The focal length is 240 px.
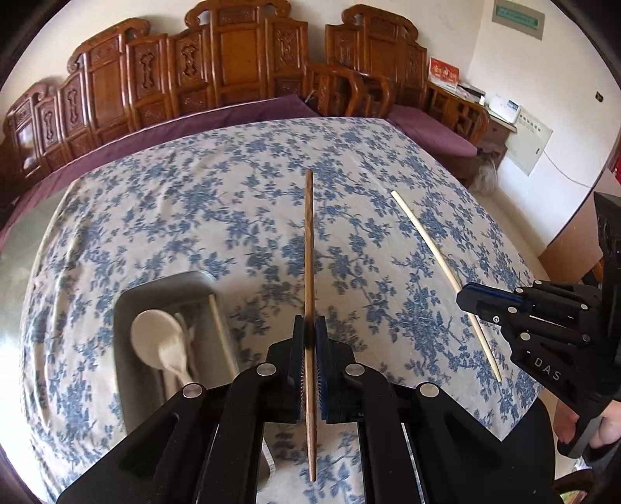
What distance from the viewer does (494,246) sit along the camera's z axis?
0.352 metres

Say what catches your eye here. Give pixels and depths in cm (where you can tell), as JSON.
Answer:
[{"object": "blue-flowered white tablecloth", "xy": [233, 217], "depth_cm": 32.9}, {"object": "pale chopstick", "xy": [427, 240]}, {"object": "thin pale stick", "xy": [221, 333], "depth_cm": 23.1}, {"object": "white ceramic spoon", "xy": [157, 343], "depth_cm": 18.6}, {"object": "dark brown wooden chopstick", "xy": [309, 248]}, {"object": "grey rectangular tray", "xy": [128, 310], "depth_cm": 19.5}]

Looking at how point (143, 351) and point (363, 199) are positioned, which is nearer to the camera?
point (143, 351)

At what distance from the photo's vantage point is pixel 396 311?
0.872 ft

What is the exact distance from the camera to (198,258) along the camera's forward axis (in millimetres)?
285

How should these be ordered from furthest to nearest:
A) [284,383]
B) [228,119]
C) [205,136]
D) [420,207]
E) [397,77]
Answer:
[397,77] → [228,119] → [205,136] → [420,207] → [284,383]

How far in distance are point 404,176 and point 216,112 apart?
90.7 centimetres

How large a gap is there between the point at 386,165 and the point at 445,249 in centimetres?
23.0

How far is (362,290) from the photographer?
27.8 centimetres

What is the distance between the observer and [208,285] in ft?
0.741

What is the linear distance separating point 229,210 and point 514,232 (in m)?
1.796

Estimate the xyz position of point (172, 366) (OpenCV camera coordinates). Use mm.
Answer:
(-122, 91, 171)

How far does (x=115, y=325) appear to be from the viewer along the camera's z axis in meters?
0.171

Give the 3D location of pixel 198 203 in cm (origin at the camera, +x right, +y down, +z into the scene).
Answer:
(-18.0, -9.7, 34.5)

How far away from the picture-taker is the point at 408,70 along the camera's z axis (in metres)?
1.013

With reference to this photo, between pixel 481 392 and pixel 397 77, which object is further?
pixel 397 77

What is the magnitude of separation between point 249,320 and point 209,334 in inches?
1.85

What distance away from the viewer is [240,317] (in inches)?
9.72
